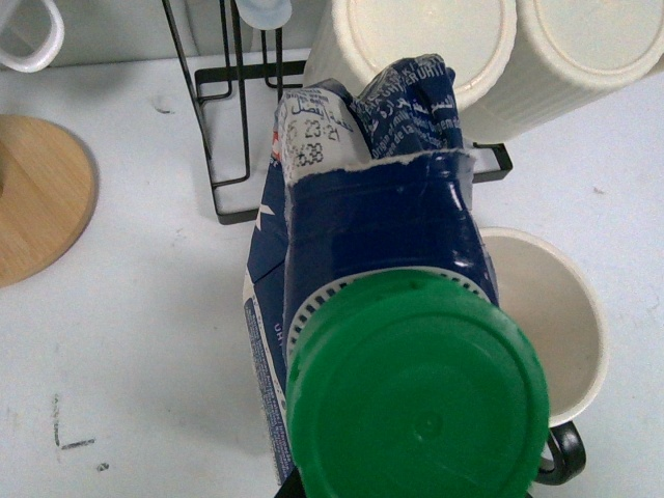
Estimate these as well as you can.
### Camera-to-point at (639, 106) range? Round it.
37 cm or so.

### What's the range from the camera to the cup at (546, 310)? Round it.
I'd say 24 cm.

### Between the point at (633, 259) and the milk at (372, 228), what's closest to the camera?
Should be the milk at (372, 228).

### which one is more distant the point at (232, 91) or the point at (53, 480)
That would be the point at (232, 91).

